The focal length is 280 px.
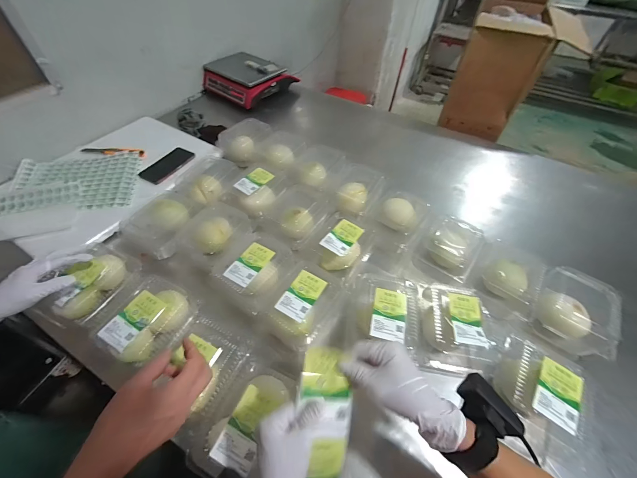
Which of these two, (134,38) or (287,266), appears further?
(134,38)

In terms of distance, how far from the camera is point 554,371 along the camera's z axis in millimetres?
471

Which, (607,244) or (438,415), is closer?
(438,415)

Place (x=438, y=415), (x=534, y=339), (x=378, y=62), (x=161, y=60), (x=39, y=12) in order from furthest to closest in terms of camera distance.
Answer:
1. (x=378, y=62)
2. (x=161, y=60)
3. (x=39, y=12)
4. (x=534, y=339)
5. (x=438, y=415)

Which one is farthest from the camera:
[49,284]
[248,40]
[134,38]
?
[248,40]

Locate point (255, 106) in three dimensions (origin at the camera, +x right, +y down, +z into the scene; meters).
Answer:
(-0.269, -0.562, 1.176)

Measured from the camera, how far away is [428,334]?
1.840 ft

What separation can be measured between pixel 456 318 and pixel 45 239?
959 mm

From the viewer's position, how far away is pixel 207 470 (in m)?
0.388

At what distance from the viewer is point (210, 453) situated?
15.23 inches

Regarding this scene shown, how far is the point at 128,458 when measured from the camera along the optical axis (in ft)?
0.872

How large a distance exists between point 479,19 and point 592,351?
1299mm

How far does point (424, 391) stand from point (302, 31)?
194.1cm

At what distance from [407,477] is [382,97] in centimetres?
250.4

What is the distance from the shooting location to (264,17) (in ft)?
4.364

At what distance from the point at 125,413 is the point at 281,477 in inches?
6.69

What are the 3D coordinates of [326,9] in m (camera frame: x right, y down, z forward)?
(0.053, -1.441, 1.737)

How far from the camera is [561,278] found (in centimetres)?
63.1

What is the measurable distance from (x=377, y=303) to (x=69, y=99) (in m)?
1.071

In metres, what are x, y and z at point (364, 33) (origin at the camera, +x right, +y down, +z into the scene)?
(0.318, -1.429, 1.921)

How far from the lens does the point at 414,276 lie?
72.9 centimetres

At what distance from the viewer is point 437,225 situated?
2.310ft
